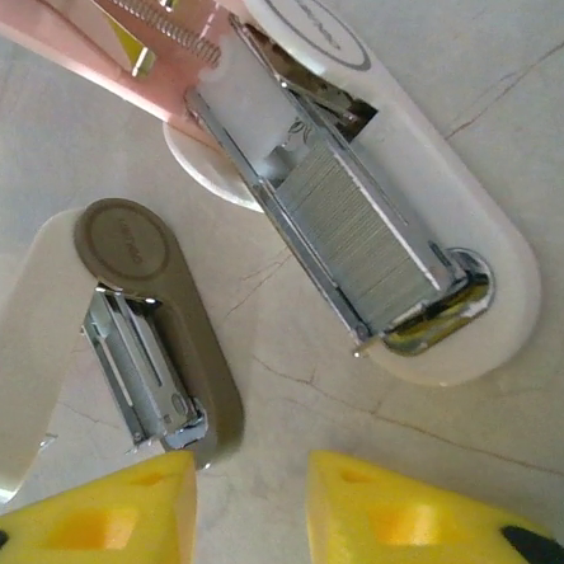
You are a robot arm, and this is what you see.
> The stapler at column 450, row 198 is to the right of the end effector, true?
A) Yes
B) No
A
